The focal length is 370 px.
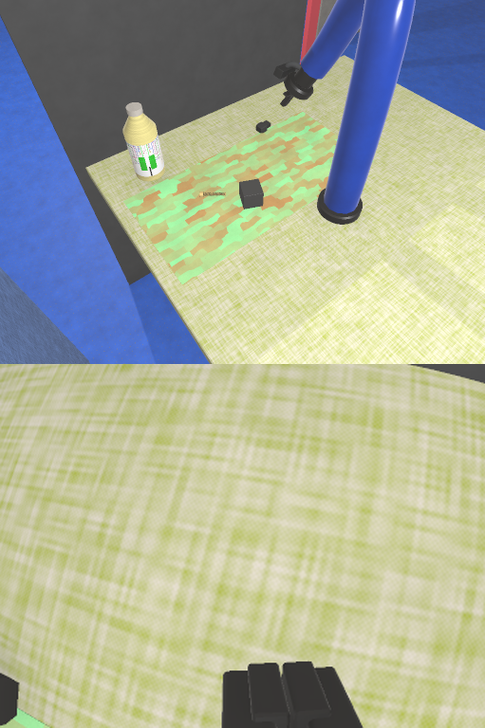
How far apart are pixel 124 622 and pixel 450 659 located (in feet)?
0.294

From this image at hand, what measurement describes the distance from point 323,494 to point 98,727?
0.094 m

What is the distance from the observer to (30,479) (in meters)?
0.120

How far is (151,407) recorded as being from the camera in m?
0.115

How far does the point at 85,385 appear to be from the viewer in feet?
0.410

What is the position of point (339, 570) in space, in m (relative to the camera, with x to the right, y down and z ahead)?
(0.025, 0.006, 0.092)

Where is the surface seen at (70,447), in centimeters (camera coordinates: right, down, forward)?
(-6.1, -3.6, 11.9)

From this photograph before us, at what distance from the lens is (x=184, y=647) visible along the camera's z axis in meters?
0.095

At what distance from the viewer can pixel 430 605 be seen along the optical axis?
0.279 ft

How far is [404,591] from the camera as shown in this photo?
0.287 ft

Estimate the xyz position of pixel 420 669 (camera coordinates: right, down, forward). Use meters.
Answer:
(0.045, 0.031, 0.082)

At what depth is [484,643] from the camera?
8.0 centimetres

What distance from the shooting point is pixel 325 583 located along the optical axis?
9.2 centimetres

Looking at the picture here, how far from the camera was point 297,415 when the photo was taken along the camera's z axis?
0.104 m
